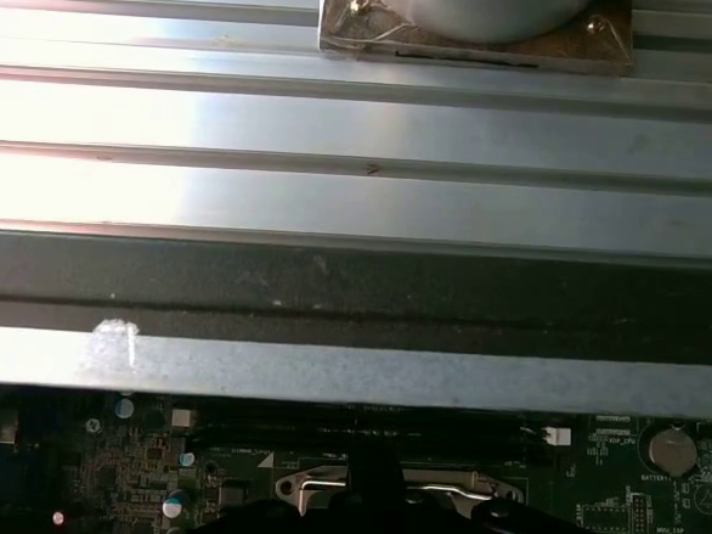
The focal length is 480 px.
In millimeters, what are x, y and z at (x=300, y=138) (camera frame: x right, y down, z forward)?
(-28, -65, 245)

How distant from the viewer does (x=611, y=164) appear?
0.250 meters

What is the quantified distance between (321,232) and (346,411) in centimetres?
8.7

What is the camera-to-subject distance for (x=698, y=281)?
62 mm

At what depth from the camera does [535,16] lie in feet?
0.778

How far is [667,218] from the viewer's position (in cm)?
24.5

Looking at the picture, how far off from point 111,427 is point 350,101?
0.189 meters

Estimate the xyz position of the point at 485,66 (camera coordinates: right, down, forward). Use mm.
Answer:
(67, -104, 254)

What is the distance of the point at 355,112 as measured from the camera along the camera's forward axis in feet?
0.814

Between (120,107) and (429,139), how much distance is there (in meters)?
0.158

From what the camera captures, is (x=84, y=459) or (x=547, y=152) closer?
(x=84, y=459)

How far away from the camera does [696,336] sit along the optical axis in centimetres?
6.2

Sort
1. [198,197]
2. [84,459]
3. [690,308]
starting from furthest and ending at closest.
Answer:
1. [198,197]
2. [84,459]
3. [690,308]

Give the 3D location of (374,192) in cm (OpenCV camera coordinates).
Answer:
(0.9, -3.7, 24.3)

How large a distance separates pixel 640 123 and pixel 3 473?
1.097 feet

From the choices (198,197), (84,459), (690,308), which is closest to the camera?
(690,308)

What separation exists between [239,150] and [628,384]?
8.56 inches

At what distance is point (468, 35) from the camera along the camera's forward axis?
0.799 ft

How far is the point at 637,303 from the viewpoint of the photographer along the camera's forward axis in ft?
0.204

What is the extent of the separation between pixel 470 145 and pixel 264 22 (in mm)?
126

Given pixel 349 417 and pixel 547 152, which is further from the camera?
pixel 547 152

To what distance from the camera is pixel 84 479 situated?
19.2cm
